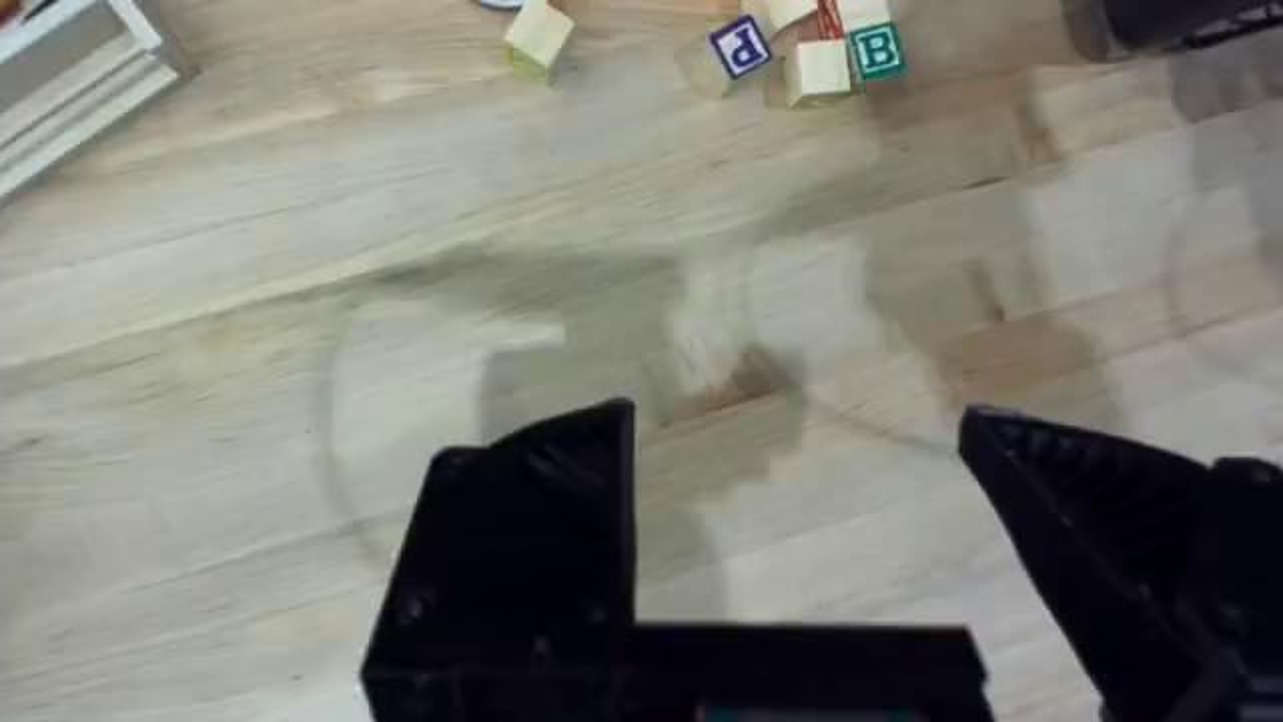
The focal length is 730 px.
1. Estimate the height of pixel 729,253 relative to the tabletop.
about 0 mm
